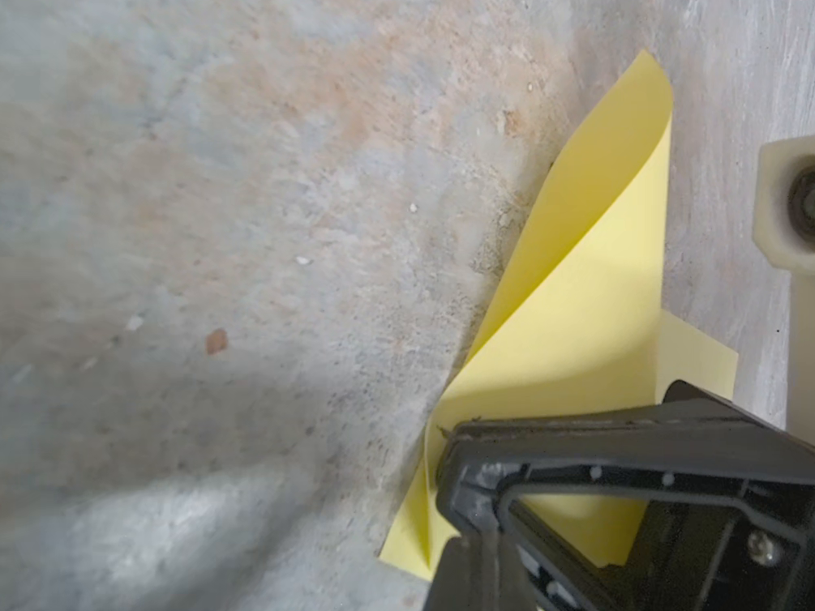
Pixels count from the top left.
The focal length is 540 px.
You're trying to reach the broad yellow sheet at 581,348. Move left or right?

Right

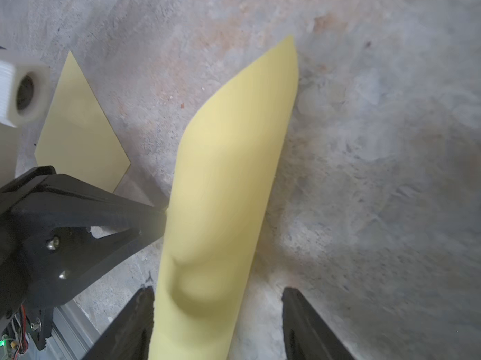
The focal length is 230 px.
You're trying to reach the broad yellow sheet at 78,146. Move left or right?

Left

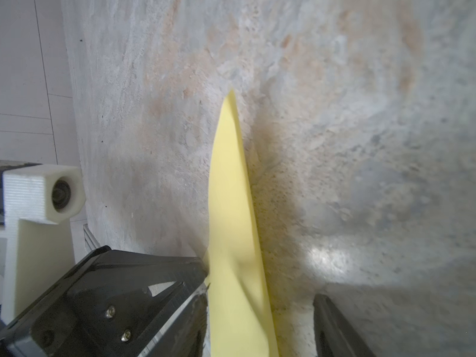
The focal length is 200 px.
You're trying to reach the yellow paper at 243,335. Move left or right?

Left

